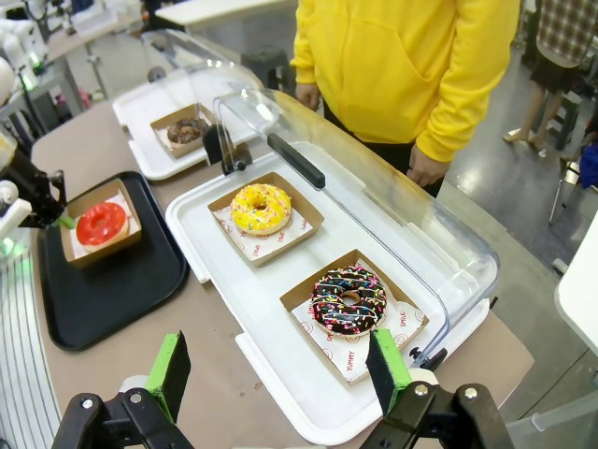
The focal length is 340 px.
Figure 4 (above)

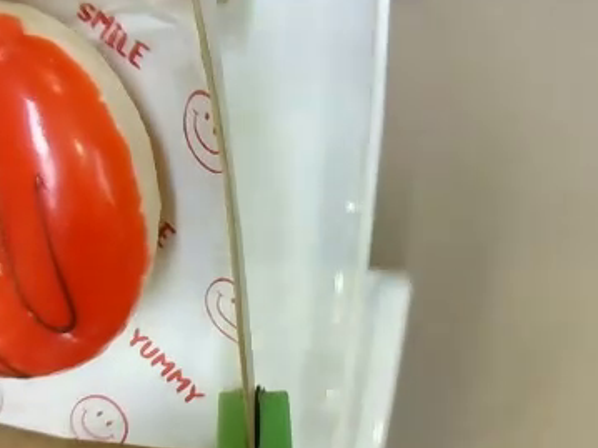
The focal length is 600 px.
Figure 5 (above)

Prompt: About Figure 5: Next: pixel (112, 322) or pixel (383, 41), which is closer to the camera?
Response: Pixel (112, 322)

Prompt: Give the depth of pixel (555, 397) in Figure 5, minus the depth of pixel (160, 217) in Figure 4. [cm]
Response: -32.2cm

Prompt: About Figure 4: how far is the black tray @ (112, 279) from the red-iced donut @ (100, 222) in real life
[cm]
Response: 9.7cm

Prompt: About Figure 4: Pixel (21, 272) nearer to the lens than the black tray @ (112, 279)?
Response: No

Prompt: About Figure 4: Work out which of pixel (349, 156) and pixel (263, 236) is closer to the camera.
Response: Pixel (349, 156)

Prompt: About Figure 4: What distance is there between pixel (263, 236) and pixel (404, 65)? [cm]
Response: 37.0cm

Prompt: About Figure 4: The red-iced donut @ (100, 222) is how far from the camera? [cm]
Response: 48.7cm

